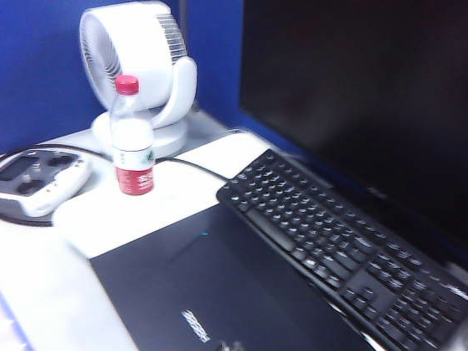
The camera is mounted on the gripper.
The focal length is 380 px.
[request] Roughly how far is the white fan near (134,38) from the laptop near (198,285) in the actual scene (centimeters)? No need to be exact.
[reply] 46 cm
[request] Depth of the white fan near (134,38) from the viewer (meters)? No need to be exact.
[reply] 0.68 m
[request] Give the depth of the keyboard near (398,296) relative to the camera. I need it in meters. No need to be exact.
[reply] 0.55 m
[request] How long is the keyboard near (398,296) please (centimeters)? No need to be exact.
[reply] 43 cm
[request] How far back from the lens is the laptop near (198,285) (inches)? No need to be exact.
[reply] 21 in
